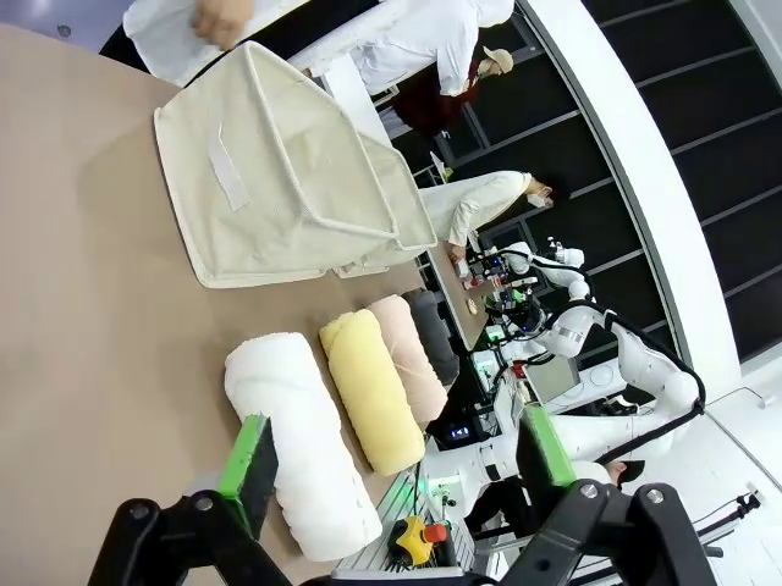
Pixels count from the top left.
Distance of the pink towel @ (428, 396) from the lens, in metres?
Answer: 0.718 metres from the camera.
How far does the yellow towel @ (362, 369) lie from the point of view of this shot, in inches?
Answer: Maybe 21.3 inches.
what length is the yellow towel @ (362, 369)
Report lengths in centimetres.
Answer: Probably 21.1 centimetres.
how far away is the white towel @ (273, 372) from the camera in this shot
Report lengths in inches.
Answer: That's 13.9 inches.
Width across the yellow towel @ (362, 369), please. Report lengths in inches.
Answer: Just about 3.1 inches.
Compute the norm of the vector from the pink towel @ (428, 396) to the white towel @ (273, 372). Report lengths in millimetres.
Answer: Close to 411 millimetres.
